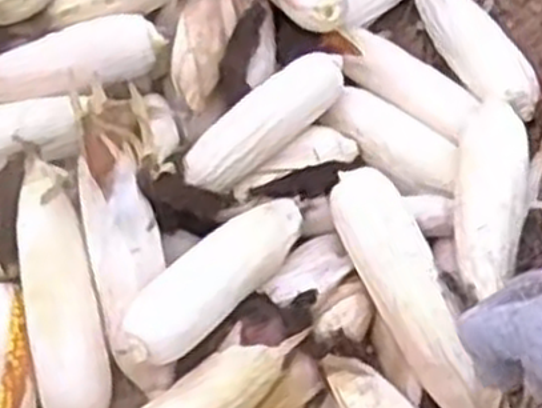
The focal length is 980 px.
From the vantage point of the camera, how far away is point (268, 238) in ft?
2.632

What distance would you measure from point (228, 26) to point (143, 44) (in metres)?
0.084

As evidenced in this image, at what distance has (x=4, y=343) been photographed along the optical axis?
2.548ft

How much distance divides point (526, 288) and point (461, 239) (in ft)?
0.828

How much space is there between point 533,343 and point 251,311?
0.327m

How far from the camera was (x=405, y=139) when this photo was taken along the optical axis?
2.950 ft

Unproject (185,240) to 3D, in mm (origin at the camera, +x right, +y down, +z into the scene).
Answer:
(-72, 31, 838)

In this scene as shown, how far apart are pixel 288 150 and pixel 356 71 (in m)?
0.105

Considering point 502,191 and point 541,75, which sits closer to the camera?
point 502,191

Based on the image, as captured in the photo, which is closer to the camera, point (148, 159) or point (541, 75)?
point (148, 159)

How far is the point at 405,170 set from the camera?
2.911 feet

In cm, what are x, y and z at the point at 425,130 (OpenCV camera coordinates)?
(14.3, -6.8, 89.7)

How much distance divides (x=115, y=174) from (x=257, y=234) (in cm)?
12.4

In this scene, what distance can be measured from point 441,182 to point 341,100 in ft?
0.434

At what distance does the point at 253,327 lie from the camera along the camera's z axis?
2.551 feet

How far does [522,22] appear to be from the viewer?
38.56 inches

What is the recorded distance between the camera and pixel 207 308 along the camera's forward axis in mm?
746

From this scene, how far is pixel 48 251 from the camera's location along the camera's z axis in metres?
0.802

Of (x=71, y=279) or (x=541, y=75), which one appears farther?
(x=541, y=75)

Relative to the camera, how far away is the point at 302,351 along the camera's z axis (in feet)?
2.606

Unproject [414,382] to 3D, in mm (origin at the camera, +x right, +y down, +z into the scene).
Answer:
(117, 145, 791)
